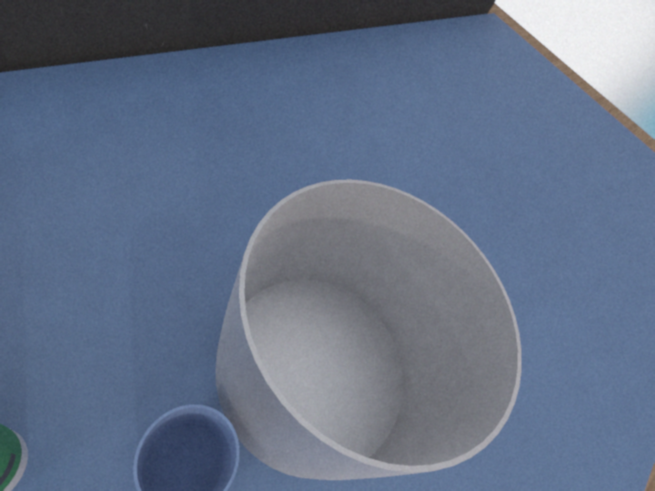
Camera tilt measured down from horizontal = 52 degrees
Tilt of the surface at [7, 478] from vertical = 0 degrees
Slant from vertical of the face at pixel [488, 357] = 0 degrees
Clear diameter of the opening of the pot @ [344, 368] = 0.178 metres
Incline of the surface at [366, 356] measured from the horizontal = 0 degrees
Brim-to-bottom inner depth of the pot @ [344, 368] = 0.144 metres
